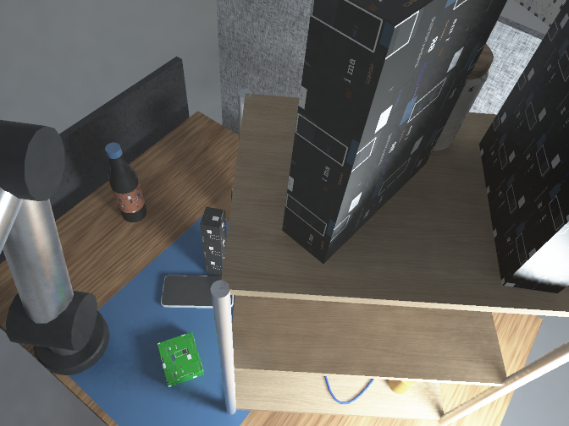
[INFO] shallower of point <71, 100> and the box at <180, 359>: box at <180, 359>
[INFO] camera depth of point <421, 405> (centimeters): 90.8
[INFO] camera distance point <256, 98> minus point <349, 283> (centimeters): 14.5
[INFO] viewer distance to the phone at <189, 292> (centimeters): 101.2
